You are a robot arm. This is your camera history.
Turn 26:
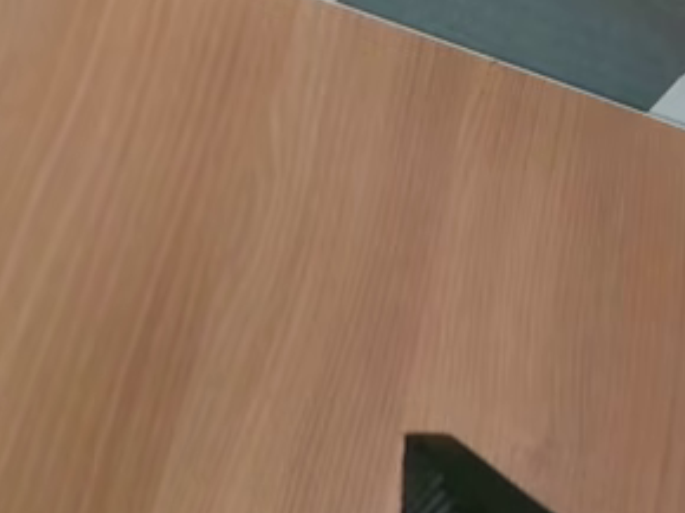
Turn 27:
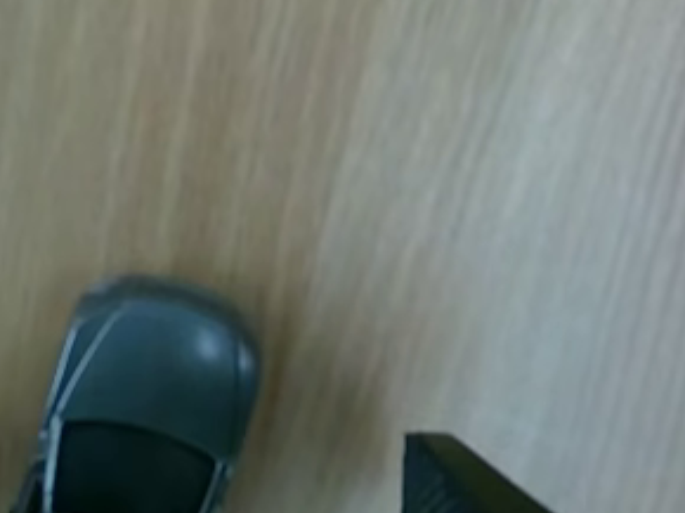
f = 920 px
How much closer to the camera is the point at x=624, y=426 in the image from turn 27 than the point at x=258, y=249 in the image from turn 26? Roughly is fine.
22cm
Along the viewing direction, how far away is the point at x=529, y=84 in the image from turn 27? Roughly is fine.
about 13cm
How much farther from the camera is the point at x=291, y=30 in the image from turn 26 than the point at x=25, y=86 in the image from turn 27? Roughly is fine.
28cm
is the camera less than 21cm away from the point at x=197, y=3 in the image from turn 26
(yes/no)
no
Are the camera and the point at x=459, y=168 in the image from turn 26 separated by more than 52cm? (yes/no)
no
